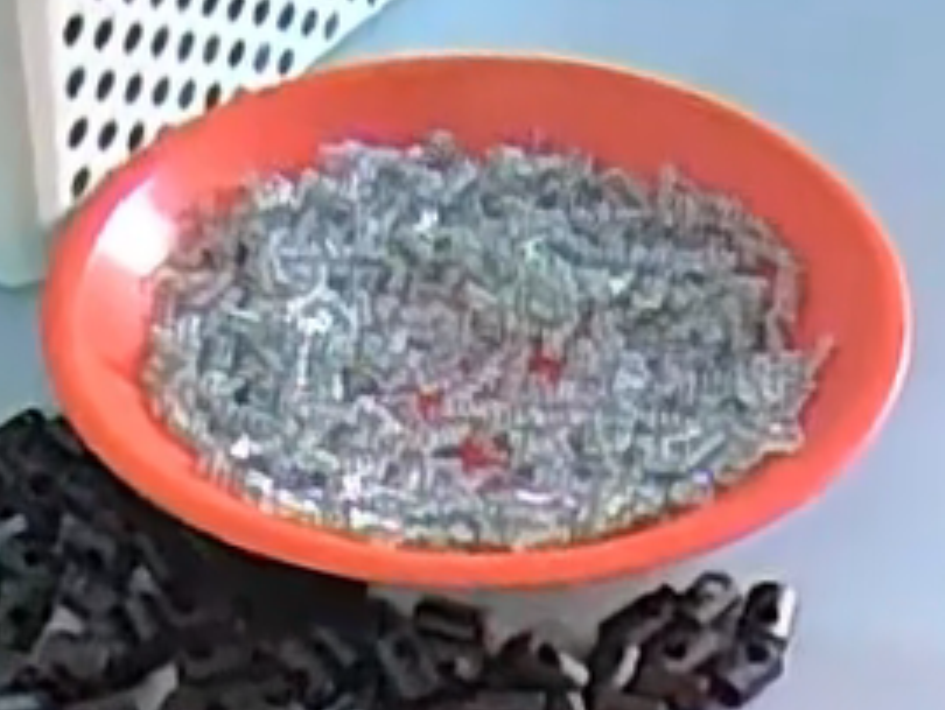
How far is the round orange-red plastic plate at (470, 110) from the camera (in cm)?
50.6
